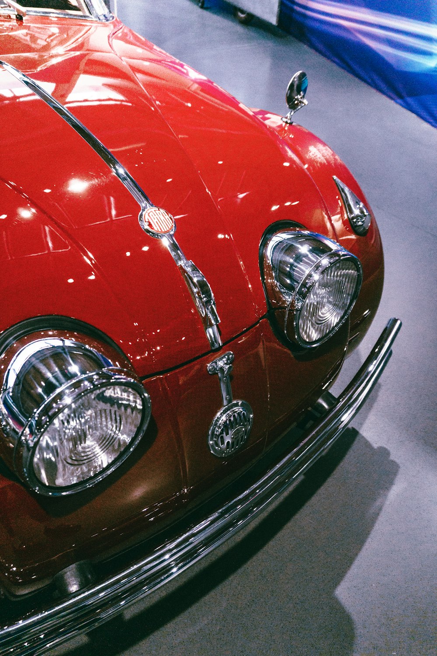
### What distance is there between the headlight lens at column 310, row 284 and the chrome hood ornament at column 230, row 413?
A string stretched from the headlight lens at column 310, row 284 to the chrome hood ornament at column 230, row 413 would measure 28 cm.

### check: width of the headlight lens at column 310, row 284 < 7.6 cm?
no

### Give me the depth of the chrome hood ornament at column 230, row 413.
The depth of the chrome hood ornament at column 230, row 413 is 130 cm.

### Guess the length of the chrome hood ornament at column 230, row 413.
The longest measurement of the chrome hood ornament at column 230, row 413 is around 19 cm.

